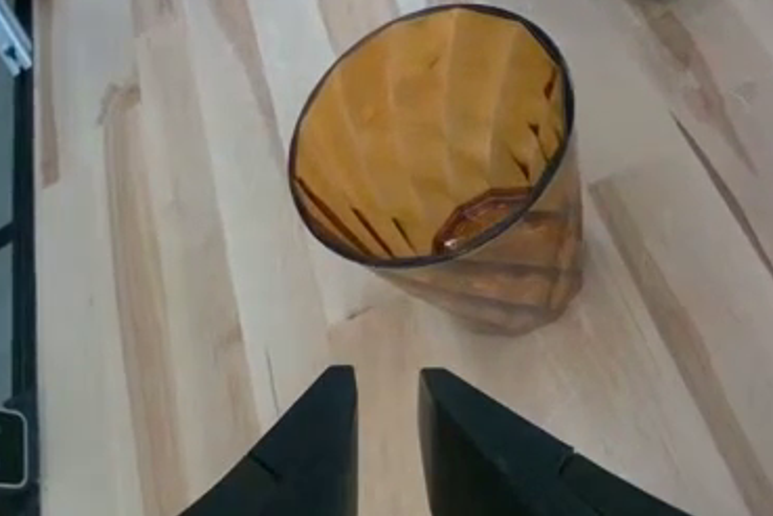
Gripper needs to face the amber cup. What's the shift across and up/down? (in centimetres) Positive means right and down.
[2.6, -1.0]

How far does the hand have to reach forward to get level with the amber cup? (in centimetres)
17.5

